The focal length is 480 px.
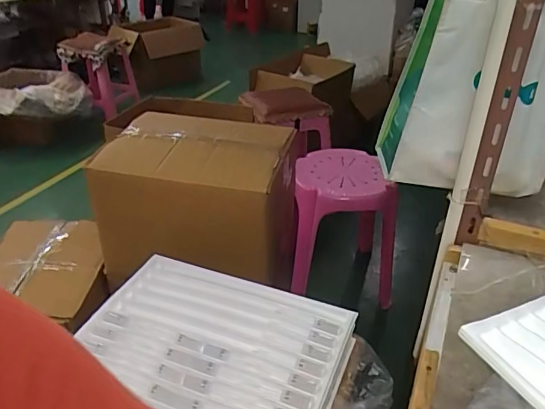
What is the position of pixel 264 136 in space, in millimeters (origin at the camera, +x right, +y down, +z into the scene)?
(-21, -173, 1223)

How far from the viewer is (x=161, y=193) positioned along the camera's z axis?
1095 millimetres

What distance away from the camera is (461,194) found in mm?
706

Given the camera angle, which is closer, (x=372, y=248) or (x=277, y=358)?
(x=277, y=358)

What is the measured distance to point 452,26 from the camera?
0.59 m

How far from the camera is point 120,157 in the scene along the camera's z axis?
1054 millimetres

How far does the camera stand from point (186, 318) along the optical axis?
790 mm

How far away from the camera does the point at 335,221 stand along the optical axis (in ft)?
6.16

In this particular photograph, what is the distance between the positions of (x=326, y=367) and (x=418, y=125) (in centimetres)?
37.4

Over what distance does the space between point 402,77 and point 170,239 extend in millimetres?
748

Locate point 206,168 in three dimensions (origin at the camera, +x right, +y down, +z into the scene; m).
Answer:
(-0.146, -0.080, 1.060)

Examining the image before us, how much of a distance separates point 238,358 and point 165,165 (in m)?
0.49

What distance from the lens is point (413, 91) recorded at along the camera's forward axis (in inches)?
26.59

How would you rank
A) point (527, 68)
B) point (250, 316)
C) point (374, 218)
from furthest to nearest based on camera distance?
point (374, 218)
point (250, 316)
point (527, 68)

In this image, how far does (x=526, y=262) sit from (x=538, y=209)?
0.463 ft

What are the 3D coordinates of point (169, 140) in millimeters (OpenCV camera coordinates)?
(-242, -151, 1130)

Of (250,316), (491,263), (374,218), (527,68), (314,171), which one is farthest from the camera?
(374,218)

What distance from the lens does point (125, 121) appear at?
1.64 m

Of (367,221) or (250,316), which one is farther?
(367,221)

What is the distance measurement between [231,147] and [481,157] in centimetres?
64.5

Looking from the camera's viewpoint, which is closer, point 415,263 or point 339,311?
point 339,311

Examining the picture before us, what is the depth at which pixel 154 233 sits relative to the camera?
1.22 meters

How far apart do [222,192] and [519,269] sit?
1.900 ft
